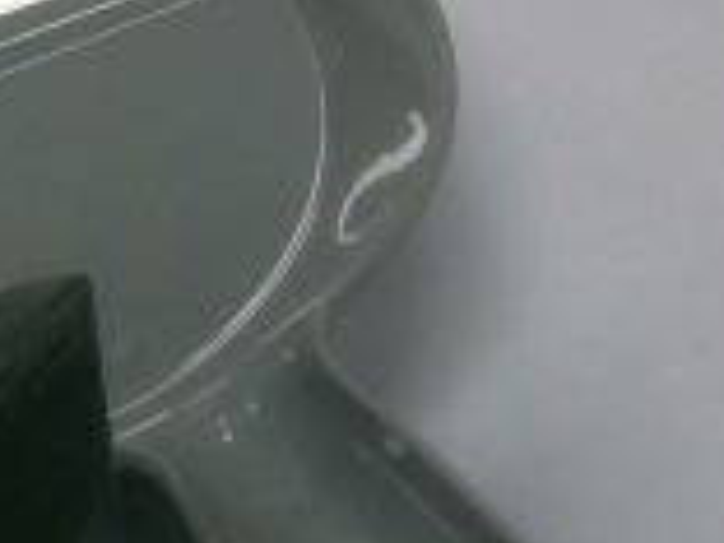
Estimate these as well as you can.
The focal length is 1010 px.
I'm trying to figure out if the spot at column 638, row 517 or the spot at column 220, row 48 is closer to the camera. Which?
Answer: The spot at column 638, row 517.
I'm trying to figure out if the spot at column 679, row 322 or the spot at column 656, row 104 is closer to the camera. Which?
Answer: The spot at column 679, row 322.
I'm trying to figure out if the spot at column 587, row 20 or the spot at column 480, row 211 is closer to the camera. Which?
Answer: The spot at column 480, row 211.
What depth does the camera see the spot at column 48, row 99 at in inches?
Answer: About 8.2 in.
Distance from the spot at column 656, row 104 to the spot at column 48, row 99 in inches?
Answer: About 5.0 in.
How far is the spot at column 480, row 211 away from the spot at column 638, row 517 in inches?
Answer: About 2.6 in.
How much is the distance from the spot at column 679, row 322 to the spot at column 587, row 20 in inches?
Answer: About 3.4 in.
